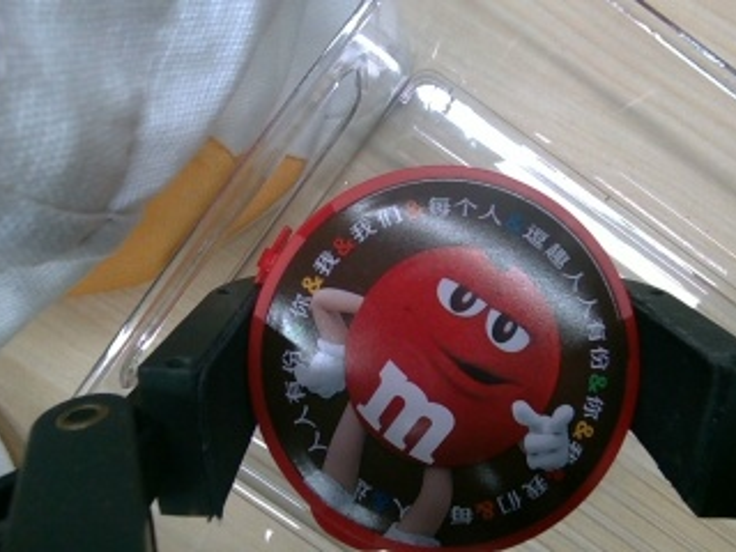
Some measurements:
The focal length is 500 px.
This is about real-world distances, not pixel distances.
**From point (711, 217), how far is point (288, 323)? Spell it out.**
Seventeen centimetres.

**Tell me whether point (711, 217) is closer to the camera than point (438, 470).**
No.

**I'm trying to figure out how much farther back point (527, 37) is than point (288, 323). Any idea? Spell it out.**
Ten centimetres.

